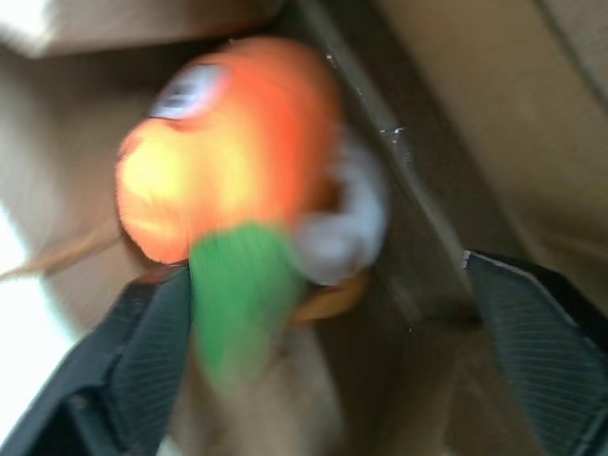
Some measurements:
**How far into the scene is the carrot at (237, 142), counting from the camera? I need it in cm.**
10.7 cm

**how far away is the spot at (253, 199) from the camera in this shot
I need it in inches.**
4.1 in

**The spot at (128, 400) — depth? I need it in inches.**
2.5 in

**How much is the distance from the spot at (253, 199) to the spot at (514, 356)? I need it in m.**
0.074 m

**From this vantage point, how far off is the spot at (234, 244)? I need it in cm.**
10.1 cm

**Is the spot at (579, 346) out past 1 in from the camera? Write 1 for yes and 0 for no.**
1

